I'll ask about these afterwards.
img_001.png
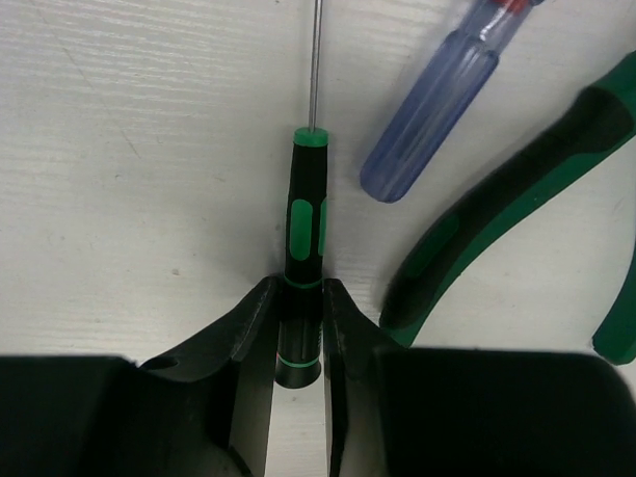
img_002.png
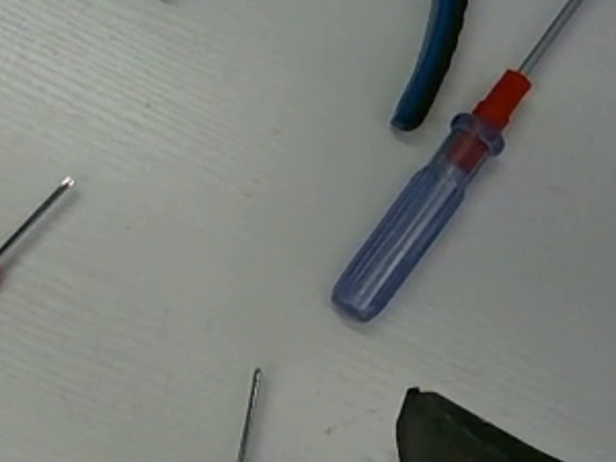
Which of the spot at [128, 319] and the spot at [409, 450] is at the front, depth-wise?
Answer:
the spot at [409, 450]
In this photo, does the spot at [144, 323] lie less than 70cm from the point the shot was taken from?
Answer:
yep
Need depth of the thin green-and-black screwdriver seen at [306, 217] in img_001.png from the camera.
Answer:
about 12.4cm
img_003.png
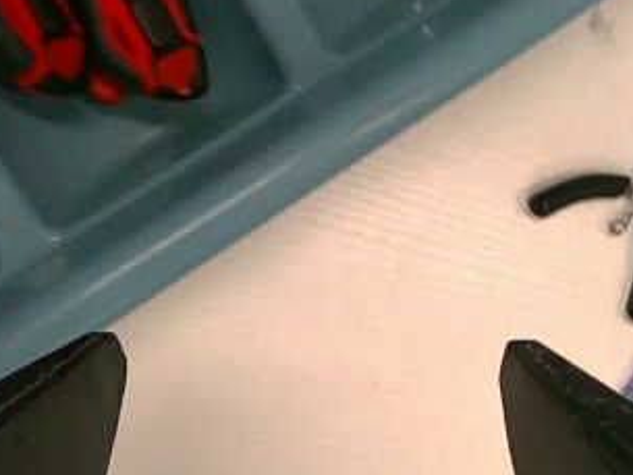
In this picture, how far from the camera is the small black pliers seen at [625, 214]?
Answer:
about 41.6cm
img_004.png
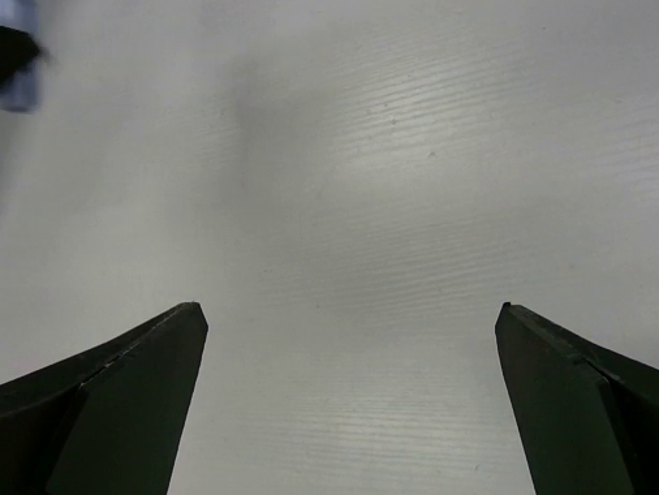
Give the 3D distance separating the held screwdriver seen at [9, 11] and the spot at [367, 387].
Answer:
about 27.0cm
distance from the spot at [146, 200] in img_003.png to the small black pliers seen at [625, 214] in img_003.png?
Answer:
about 25.8cm
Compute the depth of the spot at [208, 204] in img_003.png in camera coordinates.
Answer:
about 25.6cm
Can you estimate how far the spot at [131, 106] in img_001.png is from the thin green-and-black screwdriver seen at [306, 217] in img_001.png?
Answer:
about 5.8cm
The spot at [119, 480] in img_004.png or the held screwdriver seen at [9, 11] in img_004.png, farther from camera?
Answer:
the held screwdriver seen at [9, 11] in img_004.png
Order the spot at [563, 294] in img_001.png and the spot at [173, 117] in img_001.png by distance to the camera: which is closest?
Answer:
the spot at [173, 117] in img_001.png
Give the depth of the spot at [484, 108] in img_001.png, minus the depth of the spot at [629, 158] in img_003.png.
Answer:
-28.9cm
